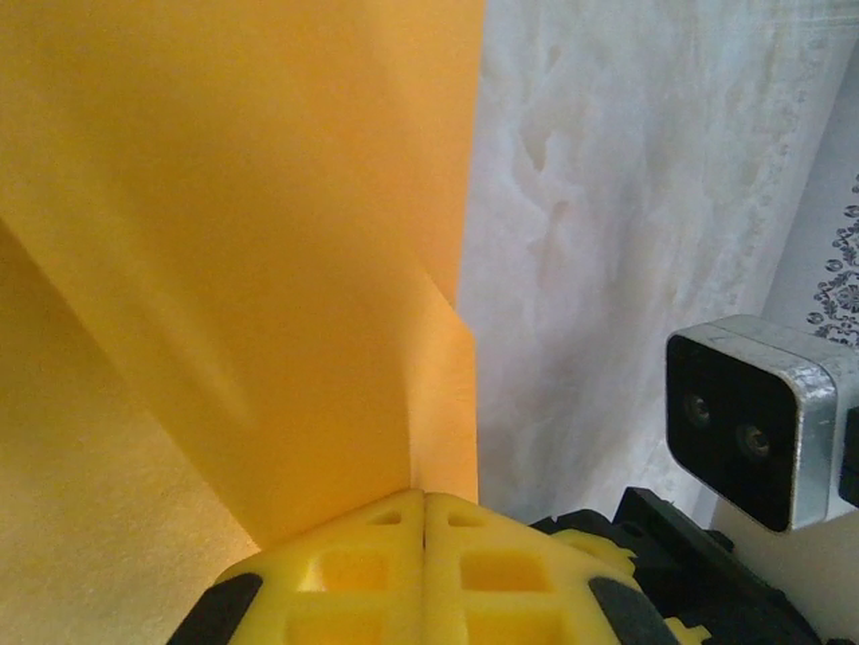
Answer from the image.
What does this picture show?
A closed yellow gripper is up against a folded orange sheet, with a pale marbled surface and a silver-and-black device with two lenses to the right.
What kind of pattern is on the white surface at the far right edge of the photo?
A dark floral pattern
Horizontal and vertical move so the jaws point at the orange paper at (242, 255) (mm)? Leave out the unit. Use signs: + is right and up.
[-22, 52]
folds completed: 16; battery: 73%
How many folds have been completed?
16 folds have been completed.
